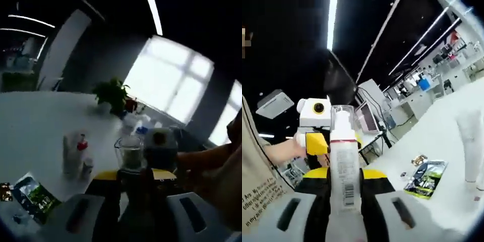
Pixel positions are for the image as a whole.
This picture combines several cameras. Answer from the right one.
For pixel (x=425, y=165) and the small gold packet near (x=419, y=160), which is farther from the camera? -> the small gold packet near (x=419, y=160)
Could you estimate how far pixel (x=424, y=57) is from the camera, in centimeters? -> about 413.7 centimeters
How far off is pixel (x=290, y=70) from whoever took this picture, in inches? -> about 69.5 inches
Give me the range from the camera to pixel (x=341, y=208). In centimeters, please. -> about 7.4 centimeters
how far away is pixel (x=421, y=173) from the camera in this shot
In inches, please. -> about 12.0 inches
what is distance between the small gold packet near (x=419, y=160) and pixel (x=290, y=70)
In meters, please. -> about 2.621 meters
